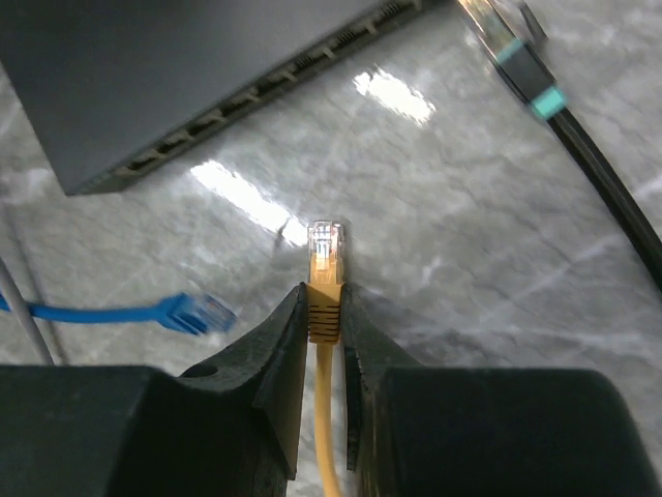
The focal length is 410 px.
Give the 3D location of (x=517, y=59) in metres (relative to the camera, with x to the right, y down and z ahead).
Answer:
(0.051, -0.054, 0.116)

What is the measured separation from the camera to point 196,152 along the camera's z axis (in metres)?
0.159

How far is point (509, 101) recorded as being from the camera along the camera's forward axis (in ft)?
0.415

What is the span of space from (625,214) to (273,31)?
0.117m

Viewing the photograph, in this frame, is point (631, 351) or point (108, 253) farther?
point (108, 253)

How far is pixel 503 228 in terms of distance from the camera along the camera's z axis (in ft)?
0.439

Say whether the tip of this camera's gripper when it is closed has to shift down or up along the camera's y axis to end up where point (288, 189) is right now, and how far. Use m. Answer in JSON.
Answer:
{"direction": "up", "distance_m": 0.039}

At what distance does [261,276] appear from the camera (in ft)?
0.529

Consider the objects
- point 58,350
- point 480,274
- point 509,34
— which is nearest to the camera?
point 509,34

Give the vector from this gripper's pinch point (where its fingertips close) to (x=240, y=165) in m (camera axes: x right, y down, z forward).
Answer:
(-0.032, -0.049, 0.006)

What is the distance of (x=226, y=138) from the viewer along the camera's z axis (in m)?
0.154

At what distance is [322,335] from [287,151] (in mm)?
68

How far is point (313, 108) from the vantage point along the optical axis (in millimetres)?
143

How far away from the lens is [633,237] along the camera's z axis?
0.122 metres

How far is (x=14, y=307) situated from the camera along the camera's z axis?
20.0 centimetres

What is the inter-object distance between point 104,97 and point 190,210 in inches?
1.94

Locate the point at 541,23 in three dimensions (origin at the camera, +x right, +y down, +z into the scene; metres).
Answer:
(0.060, -0.066, 0.120)

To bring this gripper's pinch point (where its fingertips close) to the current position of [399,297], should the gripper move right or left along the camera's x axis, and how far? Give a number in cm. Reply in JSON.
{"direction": "right", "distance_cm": 2.7}

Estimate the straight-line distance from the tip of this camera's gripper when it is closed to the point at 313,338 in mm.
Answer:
15

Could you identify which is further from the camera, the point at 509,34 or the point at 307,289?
the point at 307,289

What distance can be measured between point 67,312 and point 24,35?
0.117 meters

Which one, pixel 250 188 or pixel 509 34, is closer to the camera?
pixel 509 34

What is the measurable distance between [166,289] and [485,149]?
0.139 metres

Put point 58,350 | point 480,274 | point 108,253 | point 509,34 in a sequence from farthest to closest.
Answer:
1. point 58,350
2. point 108,253
3. point 480,274
4. point 509,34

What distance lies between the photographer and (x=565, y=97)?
0.122 meters

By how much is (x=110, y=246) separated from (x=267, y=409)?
14.7 cm

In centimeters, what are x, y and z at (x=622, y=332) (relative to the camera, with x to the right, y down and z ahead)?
(9.1, 2.8, 13.0)
